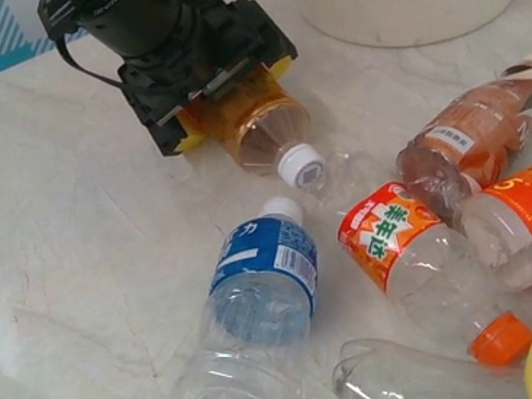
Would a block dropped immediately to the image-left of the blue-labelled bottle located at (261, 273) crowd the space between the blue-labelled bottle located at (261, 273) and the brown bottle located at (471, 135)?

no

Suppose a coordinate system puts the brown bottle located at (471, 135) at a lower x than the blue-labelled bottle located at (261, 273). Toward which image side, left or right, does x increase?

left

